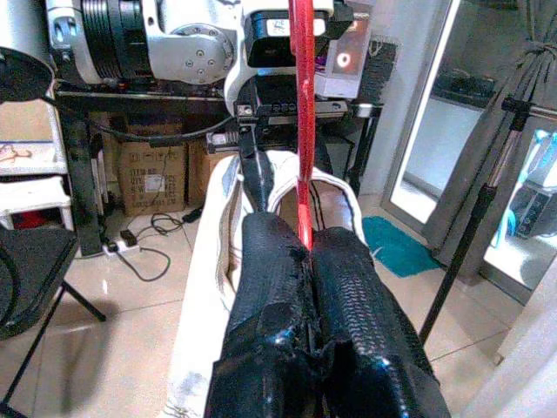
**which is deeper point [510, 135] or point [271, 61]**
point [510, 135]

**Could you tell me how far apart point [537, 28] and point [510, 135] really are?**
696 millimetres

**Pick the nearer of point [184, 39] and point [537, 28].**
point [184, 39]

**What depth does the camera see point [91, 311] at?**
1113 millimetres

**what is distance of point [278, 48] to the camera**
194 millimetres

